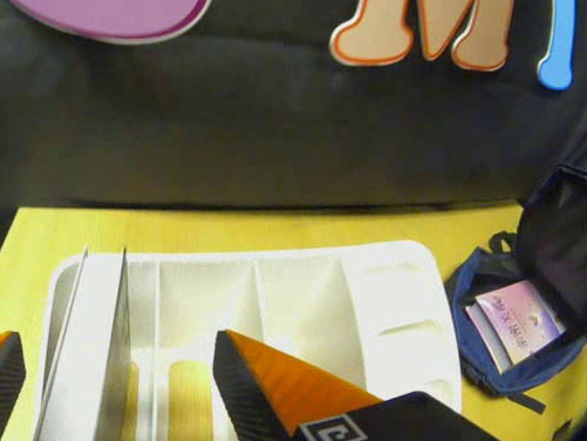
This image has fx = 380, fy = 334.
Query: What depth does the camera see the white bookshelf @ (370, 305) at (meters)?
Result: It's 0.351 meters away.
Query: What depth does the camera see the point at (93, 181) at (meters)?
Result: It's 0.479 meters away.
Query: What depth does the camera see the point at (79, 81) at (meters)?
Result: It's 0.349 meters away.
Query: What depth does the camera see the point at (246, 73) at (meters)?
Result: It's 0.394 meters away.
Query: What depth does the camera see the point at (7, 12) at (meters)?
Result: It's 0.252 meters away.
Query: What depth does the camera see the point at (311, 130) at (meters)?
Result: It's 0.493 meters away.
